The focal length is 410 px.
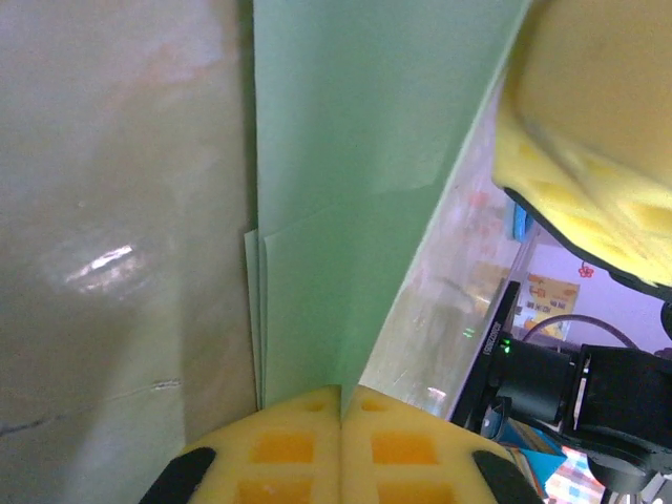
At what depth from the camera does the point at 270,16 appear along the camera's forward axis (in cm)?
5.5

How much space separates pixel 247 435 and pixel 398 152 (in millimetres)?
52

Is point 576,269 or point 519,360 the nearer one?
point 519,360

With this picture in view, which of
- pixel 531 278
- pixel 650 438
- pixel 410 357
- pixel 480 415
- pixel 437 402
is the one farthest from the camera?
pixel 531 278

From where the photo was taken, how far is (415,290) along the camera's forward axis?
0.494 feet

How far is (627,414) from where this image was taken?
296 millimetres

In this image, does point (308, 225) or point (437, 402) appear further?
point (437, 402)

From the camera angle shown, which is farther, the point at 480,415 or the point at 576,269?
the point at 576,269

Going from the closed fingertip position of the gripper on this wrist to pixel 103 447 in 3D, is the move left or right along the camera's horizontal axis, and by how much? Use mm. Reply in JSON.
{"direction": "left", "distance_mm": 31}

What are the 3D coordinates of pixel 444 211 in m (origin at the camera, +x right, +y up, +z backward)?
(0.042, 0.016, -0.160)

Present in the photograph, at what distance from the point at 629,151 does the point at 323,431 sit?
60 millimetres

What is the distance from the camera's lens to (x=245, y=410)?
0.251 ft

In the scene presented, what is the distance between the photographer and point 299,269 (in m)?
0.071

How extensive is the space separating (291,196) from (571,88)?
4.0 centimetres

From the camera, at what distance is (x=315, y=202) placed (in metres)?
0.067

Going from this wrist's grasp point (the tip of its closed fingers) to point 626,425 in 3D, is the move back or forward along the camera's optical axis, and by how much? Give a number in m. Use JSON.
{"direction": "forward", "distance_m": 0.197}

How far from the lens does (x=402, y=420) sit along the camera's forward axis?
0.240 ft

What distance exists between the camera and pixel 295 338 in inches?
3.04

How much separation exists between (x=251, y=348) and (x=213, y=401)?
0.43 inches

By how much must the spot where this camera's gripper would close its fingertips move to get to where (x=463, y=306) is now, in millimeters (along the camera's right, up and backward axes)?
(73, -2, -145)

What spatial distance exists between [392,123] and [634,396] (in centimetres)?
34.3

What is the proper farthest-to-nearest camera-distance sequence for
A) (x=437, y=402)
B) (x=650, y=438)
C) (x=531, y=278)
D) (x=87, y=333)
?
(x=531, y=278) → (x=650, y=438) → (x=437, y=402) → (x=87, y=333)

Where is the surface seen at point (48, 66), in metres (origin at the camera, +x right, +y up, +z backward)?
(-0.026, 0.017, -0.038)

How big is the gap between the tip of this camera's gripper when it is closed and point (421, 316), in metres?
0.079

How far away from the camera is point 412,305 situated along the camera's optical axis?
151 millimetres

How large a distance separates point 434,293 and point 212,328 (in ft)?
0.414

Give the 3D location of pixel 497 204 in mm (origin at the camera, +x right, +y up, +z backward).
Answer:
(102, 30, -260)
